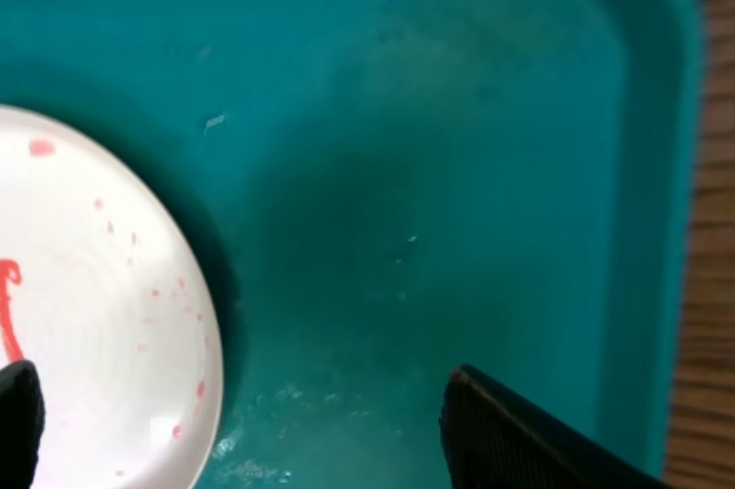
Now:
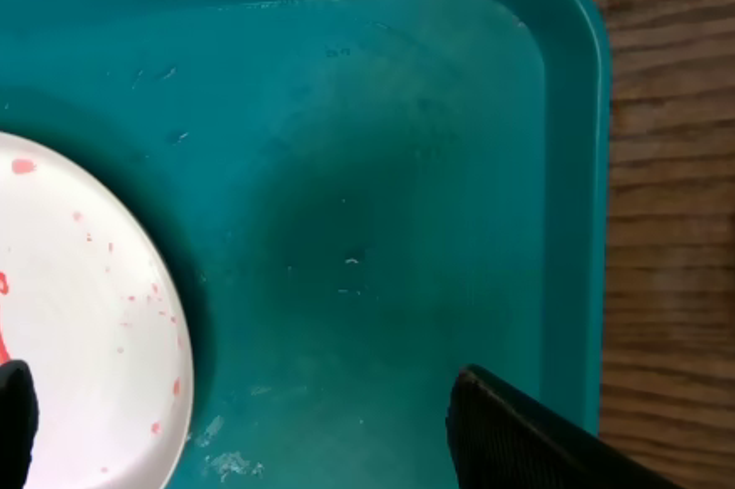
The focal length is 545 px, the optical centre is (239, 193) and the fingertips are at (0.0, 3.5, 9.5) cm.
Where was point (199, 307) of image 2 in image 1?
[231, 304]
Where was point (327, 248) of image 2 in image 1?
[367, 247]
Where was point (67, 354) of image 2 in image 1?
[84, 350]
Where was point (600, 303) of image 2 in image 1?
[675, 315]
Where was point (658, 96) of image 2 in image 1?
out of view
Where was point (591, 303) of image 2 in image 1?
[664, 315]
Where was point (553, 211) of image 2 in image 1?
[623, 214]
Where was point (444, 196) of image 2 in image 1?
[500, 195]
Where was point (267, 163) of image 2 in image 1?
[305, 153]
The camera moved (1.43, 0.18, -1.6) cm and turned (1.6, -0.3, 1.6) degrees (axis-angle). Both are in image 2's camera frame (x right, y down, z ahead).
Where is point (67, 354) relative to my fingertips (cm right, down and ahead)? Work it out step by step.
In image 1: (84, 350)
Lens distortion: small
Corrected for the turn = (84, 350) rotated by (-1.6, 0.3, -1.6) degrees = (90, 371)
Disparity in x = 90 − 67 = 23 px
Pixels from centre = 90 − 239 = -149 px
Depth = (focal length × move right − pixels from centre × move ahead) ÷ disparity = (545 × 1.43 − (-149) × (-1.6)) ÷ 23 = (779.35 − 238.4) ÷ 23 = 540.95 ÷ 23 = 23.5 cm
Right of the camera = (x − centre x) × depth ÷ focal length = (67 − 239) × 23.5 ÷ 545 = -7.4 cm
Down from the camera = (y − centre y) × depth ÷ focal length = (354 − 193) × 23.5 ÷ 545 = 6.9 cm
Offset = (right, down, depth) − fingertips = (-7.4, 6.9, 23.5) − (0.0, 3.5, 9.5) = (-7.4, 3.4, 14.0) cm
Between the fingers? no
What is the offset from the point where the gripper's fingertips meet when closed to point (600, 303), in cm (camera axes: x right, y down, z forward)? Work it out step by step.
In image 1: (675, 315)
Lens distortion: small
Corrected for the turn = (675, 315) rotated by (-1.6, 0.3, -1.6) degrees = (686, 319)
Disparity in x = 686 − 600 = 86 px
Pixels from centre = 686 − 239 = 447 px
Depth = (focal length × move right − pixels from centre × move ahead) ÷ disparity = (545 × 1.43 − 447 × (-1.6)) ÷ 86 = (779.35 − (-715.2)) ÷ 86 = 1494.55 ÷ 86 = 17.4 cm
Right of the camera = (x − centre x) × depth ÷ focal length = (600 − 239) × 17.4 ÷ 545 = 11.5 cm
Down from the camera = (y − centre y) × depth ÷ focal length = (303 − 193) × 17.4 ÷ 545 = 3.5 cm
Offset = (right, down, depth) − fingertips = (11.5, 3.5, 17.4) − (0.0, 3.5, 9.5) = (11.5, 0.0, 7.9) cm
Between the fingers? no
